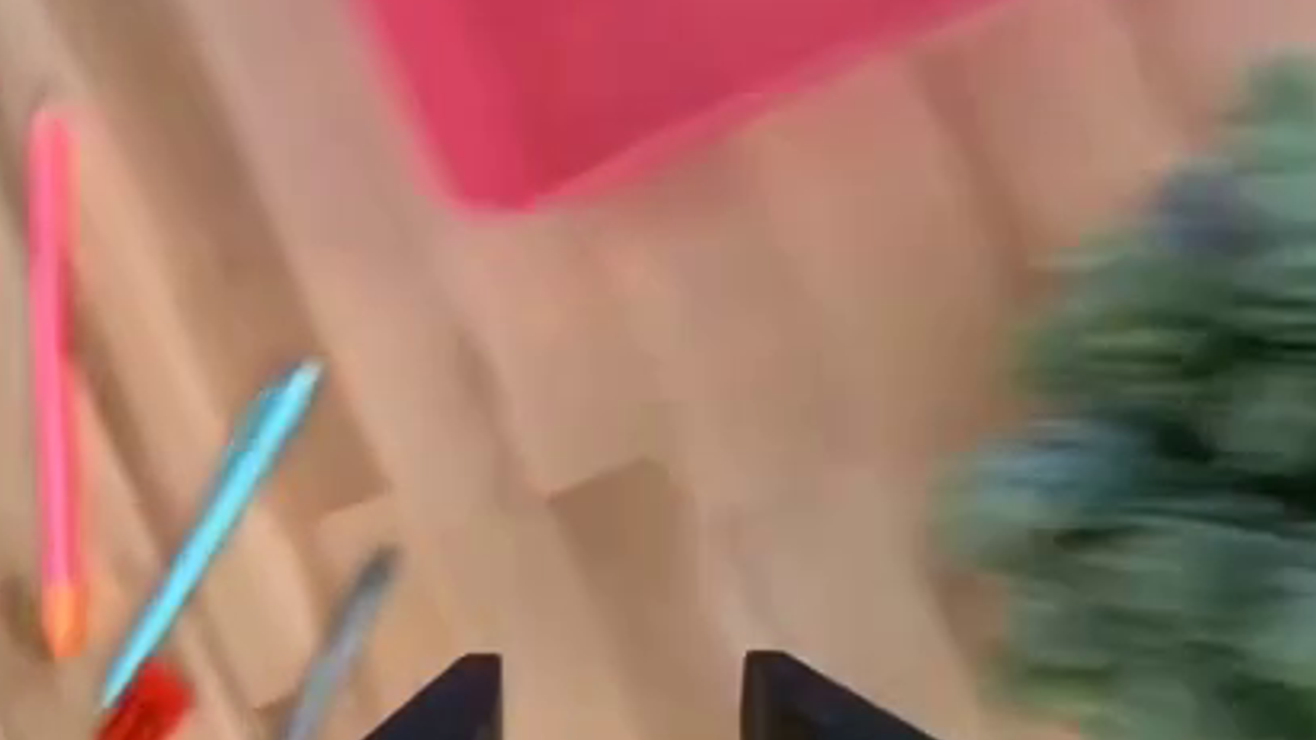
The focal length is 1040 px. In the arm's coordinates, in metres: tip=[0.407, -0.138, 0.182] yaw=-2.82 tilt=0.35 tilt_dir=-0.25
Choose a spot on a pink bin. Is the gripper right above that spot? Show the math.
Pink bin: at (584, 49)
Going straight down, the gripper lands at: (773, 472)
Error right in the picture ≈ -0.054 m
Error up in the picture ≈ 0.113 m
Picture right, in the arm's axes = (cos(yaw), sin(yaw)) = (cos(-2.82), sin(-2.82)) = (-0.949, -0.316)
Picture up, in the arm's axes = (-sin(yaw), cos(yaw)) = (0.316, -0.949)
Move = error right × picture right + error up × picture up = -0.054 × (-0.949, -0.316) + 0.113 × (0.316, -0.949) = (0.087, -0.090) m
Target = tip + move = (0.407, -0.138) + (0.087, -0.090) = (0.494, -0.228) m
Distance to move = √(0.087² + (-0.090)²) = 0.125 m
Lined up (within 0.02 m)? 0.125 ≥ 0.02, so no
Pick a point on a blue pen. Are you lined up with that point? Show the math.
Blue pen: at (276, 408)
Going straight down, the gripper lands at: (773, 472)
Error right in the picture ≈ -0.149 m
Error up in the picture ≈ 0.014 m
Picture right, in the arm's axes = (cos(yaw), sin(yaw)) = (cos(-2.82), sin(-2.82)) = (-0.949, -0.316)
Picture up, in the arm's axes = (-sin(yaw), cos(yaw)) = (0.316, -0.949)
Move = error right × picture right + error up × picture up = -0.149 × (-0.949, -0.316) + 0.014 × (0.316, -0.949) = (0.146, 0.034) m
Target = tip + move = (0.407, -0.138) + (0.146, 0.034) = (0.553, -0.104) m
Distance to move = √(0.146² + 0.034²) = 0.150 m
Lined up (within 0.02 m)? 0.150 ≥ 0.02, so no
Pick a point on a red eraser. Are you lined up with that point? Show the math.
Red eraser: at (148, 712)
Going straight down, the gripper lands at: (773, 472)
Error right in the picture ≈ -0.206 m
Error up in the picture ≈ -0.093 m
Picture right, in the arm's axes = (cos(yaw), sin(yaw)) = (cos(-2.82), sin(-2.82)) = (-0.949, -0.316)
Picture up, in the arm's axes = (-sin(yaw), cos(yaw)) = (0.316, -0.949)
Move = error right × picture right + error up × picture up = -0.206 × (-0.949, -0.316) + (-0.093) × (0.316, -0.949) = (0.166, 0.153) m
Target = tip + move = (0.407, -0.138) + (0.166, 0.153) = (0.573, 0.015) m
Distance to move = √(0.166² + 0.153²) = 0.226 m
Lined up (within 0.02 m)? 0.226 ≥ 0.02, so no
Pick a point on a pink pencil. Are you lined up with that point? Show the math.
Pink pencil: at (49, 161)
Going straight down, the gripper lands at: (773, 472)
Error right in the picture ≈ -0.225 m
Error up in the picture ≈ 0.090 m
Picture right, in the arm's axes = (cos(yaw), sin(yaw)) = (cos(-2.82), sin(-2.82)) = (-0.949, -0.316)
Picture up, in the arm's axes = (-sin(yaw), cos(yaw)) = (0.316, -0.949)
Move = error right × picture right + error up × picture up = -0.225 × (-0.949, -0.316) + 0.090 × (0.316, -0.949) = (0.242, -0.014) m
Target = tip + move = (0.407, -0.138) + (0.242, -0.014) = (0.649, -0.152) m
Distance to move = √(0.242² + (-0.014)²) = 0.242 m
Lined up (within 0.02 m)? 0.242 ≥ 0.02, so no
